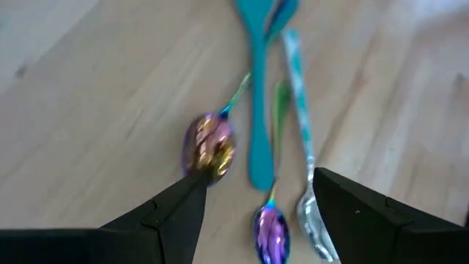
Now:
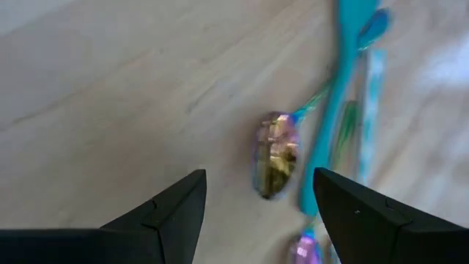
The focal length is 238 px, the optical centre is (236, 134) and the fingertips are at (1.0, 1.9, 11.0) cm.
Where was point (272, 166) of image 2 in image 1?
[204, 162]
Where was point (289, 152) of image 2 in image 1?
[223, 145]
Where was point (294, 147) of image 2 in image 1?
[228, 138]
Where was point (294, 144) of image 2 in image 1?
[228, 135]
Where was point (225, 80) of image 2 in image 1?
[152, 103]
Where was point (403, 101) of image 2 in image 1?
[337, 64]
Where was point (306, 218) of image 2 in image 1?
[265, 194]
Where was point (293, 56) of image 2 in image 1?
[209, 62]
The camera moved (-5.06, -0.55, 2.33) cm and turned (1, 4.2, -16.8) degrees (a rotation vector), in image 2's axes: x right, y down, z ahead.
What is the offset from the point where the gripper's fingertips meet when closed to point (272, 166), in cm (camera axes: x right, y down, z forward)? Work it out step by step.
In image 1: (204, 162)
Lens distortion: small
With the camera's turn undone = (204, 162) rotated by (-1, -4.2, 16.8) degrees = (179, 153)
Shift in x = 179 − 272 = -93 px
Pixels from centre = 179 − 236 = -57 px
Depth = (focal length × move right − pixels from centre × move ahead) ÷ shift = (238 × (-5.06) − (-57) × 2.33) ÷ (-93) = (-1204.28 − (-132.81)) ÷ (-93) = -1071.47 ÷ (-93) = 11.5 cm
Right of the camera = (x − centre x) × depth ÷ focal length = (272 − 236) × 11.5 ÷ 238 = 1.7 cm
Down from the camera = (y − centre y) × depth ÷ focal length = (166 − 134) × 11.5 ÷ 238 = 1.5 cm
Offset = (right, down, depth) − fingertips = (1.7, 1.5, 11.5) − (1.0, 1.9, 11.0) = (0.7, -0.4, 0.5) cm
Is that point where the fingertips would close? maybe
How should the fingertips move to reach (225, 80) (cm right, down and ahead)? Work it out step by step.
In image 1: (152, 103)
Lens distortion: small
With the camera's turn undone = (152, 103) rotated by (-1, -4.2, 16.8) degrees = (145, 80)
Shift in x = 145 − 225 = -80 px
Pixels from centre = 145 − 236 = -91 px
Depth = (focal length × move right − pixels from centre × move ahead) ÷ shift = (238 × (-5.06) − (-91) × 2.33) ÷ (-80) = (-1204.28 − (-212.03)) ÷ (-80) = -992.25 ÷ (-80) = 12.4 cm
Right of the camera = (x − centre x) × depth ÷ focal length = (225 − 236) × 12.4 ÷ 238 = -0.6 cm
Down from the camera = (y − centre y) × depth ÷ focal length = (80 − 134) × 12.4 ÷ 238 = -2.8 cm
Offset = (right, down, depth) − fingertips = (-0.6, -2.8, 12.4) − (1.0, 1.9, 11.0) = (-1.6, -4.7, 1.4) cm
Is that point where the fingertips would close? no
